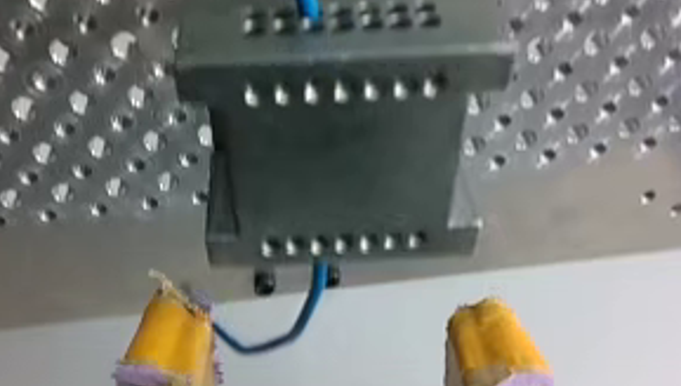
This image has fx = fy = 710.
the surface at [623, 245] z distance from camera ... 330 mm
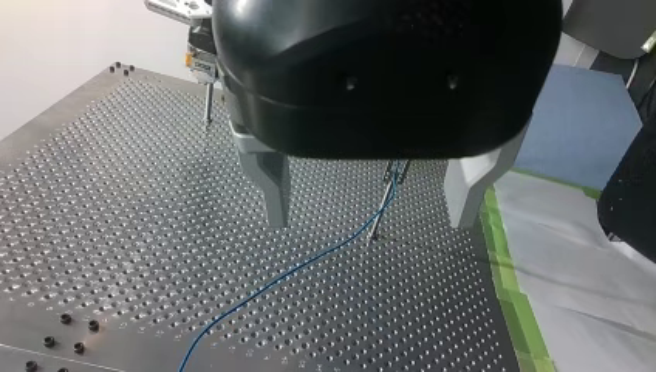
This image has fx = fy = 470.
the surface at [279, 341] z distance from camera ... 543 mm
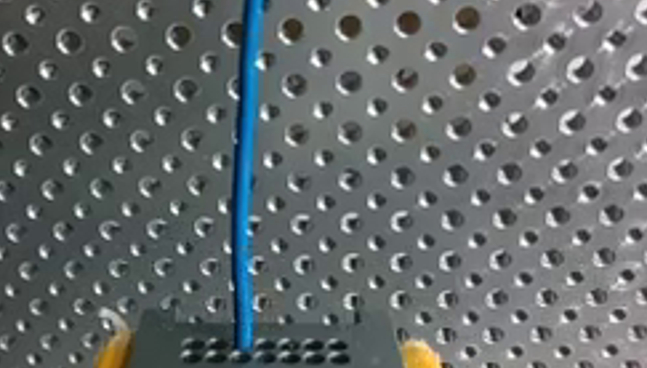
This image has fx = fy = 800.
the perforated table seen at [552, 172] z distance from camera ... 316 mm
